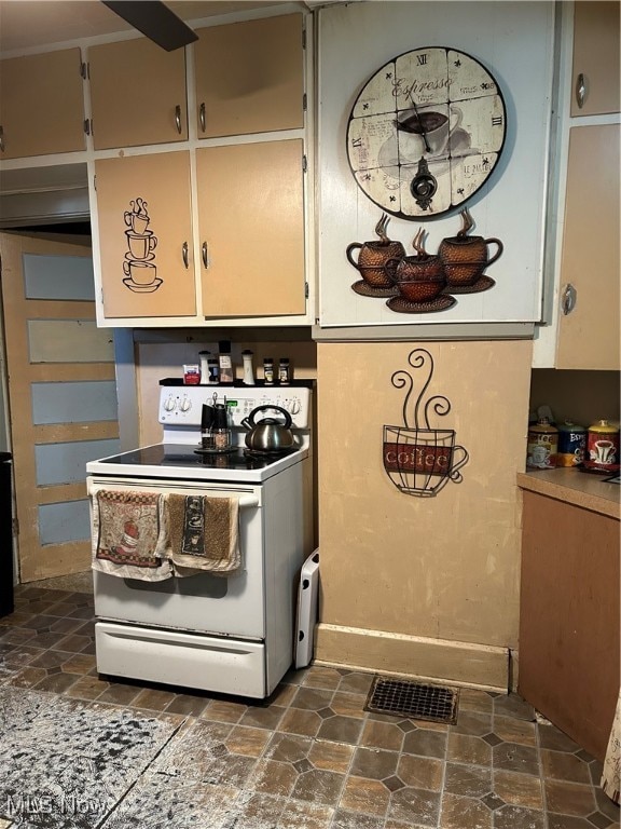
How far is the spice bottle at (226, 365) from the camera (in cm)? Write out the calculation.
Endpoints: (224, 340), (227, 384)
Real span ≈ 20.7 cm
Span in the image = √((227 − 224)² + (384 − 340)²) = 44 px
Focal length ≈ 570 px
Depth = focal length × real span / span in the image = 570 × 20.7 / 44 = 268.2 cm
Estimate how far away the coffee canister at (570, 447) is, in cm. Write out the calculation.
Endpoints: (571, 422), (569, 467)
Real span ≈ 17.7 cm
Span in the image = √((571 − 569)² + (467 − 422)²) = 45 px
Depth = focal length × real span / span in the image = 570 × 17.7 / 45 = 224.2 cm
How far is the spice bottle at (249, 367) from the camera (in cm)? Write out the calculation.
Endpoints: (247, 349), (249, 385)
Real span ≈ 16.9 cm
Span in the image = √((249 − 247)² + (385 − 349)²) = 36 px
Depth = focal length × real span / span in the image = 570 × 16.9 / 36 = 267.6 cm
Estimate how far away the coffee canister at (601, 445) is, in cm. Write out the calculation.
Endpoints: (604, 419), (600, 471)
Real span ≈ 19.3 cm
Span in the image = √((604 − 600)² + (471 − 419)²) = 52 px
Depth = focal length × real span / span in the image = 570 × 19.3 / 52 = 211.6 cm
